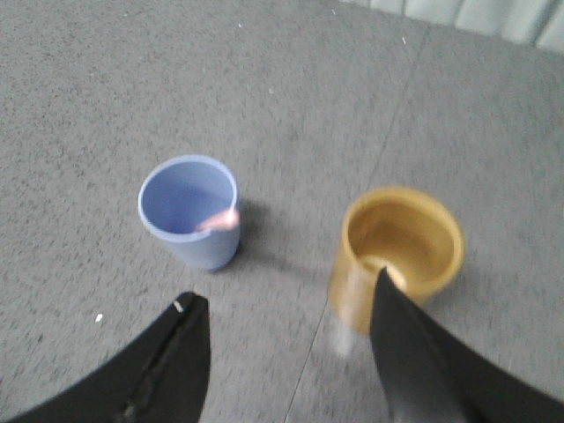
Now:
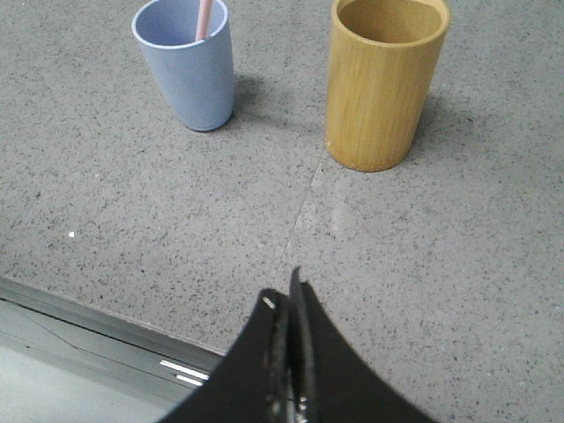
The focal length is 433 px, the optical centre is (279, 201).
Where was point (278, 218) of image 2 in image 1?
[277, 388]
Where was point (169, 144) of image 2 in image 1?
[172, 284]
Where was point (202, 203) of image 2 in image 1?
hidden
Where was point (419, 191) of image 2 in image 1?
hidden
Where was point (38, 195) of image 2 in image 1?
[40, 338]
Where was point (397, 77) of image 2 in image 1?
hidden
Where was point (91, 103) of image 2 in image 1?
[95, 224]
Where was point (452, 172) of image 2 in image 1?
hidden
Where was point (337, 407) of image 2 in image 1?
on the gripper
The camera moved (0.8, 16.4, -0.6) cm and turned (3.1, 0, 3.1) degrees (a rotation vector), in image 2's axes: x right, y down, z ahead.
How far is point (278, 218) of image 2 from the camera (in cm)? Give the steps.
Match in image 1: (277, 388)
Lens distortion: small
Corrected for the turn = (277, 388) rotated by (-3.1, 0, -3.1) degrees = (288, 416)
Shift in y = 416 - 218 = 198 px
Pixels from centre = 416 - 201 = 215 px
Depth = (focal length × move down - pixels from centre × move ahead) / shift = (433 × 16.4 - 215 × (-0.6)) / 198 = (7101.2 - (-129)) / 198 = 7230.2 / 198 = 36.5 cm
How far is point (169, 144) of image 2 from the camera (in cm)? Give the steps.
Match in image 1: (172, 284)
Lens distortion: small
Corrected for the turn = (172, 284) rotated by (-3.1, 0, -3.1) degrees = (176, 314)
Shift in y = 314 - 144 = 170 px
Pixels from centre = 314 - 201 = 113 px
Depth = (focal length × move down - pixels from centre × move ahead) / shift = (433 × 16.4 - 113 × (-0.6)) / 170 = (7101.2 - (-67.8)) / 170 = 7169 / 170 = 42.2 cm
